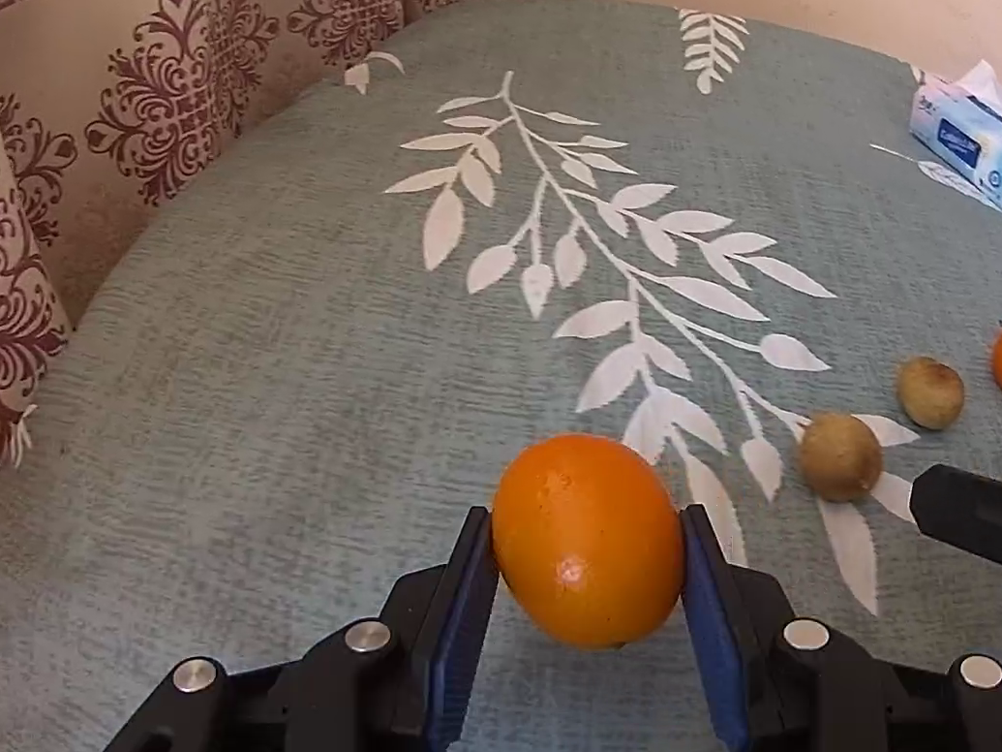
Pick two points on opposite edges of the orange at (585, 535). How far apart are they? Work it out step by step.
Physical size ≈ 4.1 cm
Opposite edges: (570, 434), (603, 646)
Size in pixels = sqrt((603 - 570)^2 + (646 - 434)^2) = 215 px
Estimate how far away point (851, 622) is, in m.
0.148
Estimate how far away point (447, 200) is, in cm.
26.2
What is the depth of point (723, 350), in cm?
22.2
